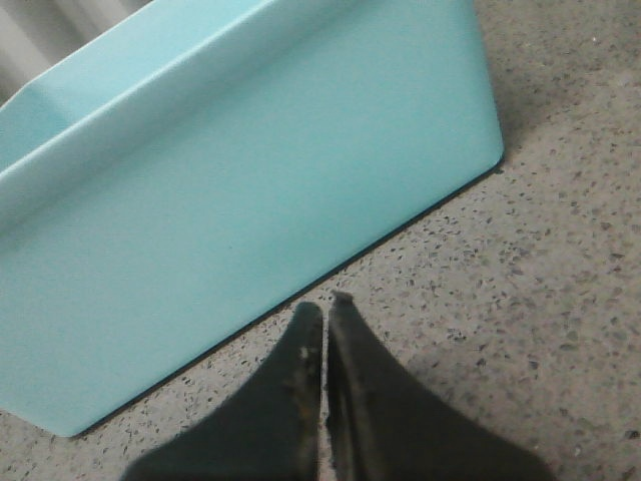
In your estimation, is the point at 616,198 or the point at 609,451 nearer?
the point at 609,451

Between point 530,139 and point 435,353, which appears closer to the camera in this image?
point 435,353

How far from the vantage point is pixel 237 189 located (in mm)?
165

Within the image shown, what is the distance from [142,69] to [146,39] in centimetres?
2.4

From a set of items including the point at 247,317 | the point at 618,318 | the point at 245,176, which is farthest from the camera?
the point at 247,317

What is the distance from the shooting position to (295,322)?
0.10 metres

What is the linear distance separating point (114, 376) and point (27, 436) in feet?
0.25

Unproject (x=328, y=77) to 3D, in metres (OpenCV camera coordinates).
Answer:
(0.002, -0.045, 0.155)

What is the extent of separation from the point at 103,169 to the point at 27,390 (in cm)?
9.4

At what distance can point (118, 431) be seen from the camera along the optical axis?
20.1 cm

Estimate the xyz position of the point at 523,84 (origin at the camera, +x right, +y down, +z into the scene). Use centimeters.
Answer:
(10.0, -6.7, 24.7)

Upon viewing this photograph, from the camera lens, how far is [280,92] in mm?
152

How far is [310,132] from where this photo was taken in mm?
163

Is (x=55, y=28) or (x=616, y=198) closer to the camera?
(x=616, y=198)

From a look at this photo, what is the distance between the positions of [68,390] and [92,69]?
11.31 inches

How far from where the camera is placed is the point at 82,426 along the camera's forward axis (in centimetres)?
20.1

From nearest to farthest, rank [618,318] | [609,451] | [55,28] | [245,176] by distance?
[609,451], [618,318], [245,176], [55,28]

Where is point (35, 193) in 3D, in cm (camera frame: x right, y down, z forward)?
(-8.2, -0.8, 14.4)

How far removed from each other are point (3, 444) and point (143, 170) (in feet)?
0.57

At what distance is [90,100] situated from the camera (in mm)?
402

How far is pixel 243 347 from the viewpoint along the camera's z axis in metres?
0.20

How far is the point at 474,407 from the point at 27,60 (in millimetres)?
576

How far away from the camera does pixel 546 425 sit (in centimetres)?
12.8
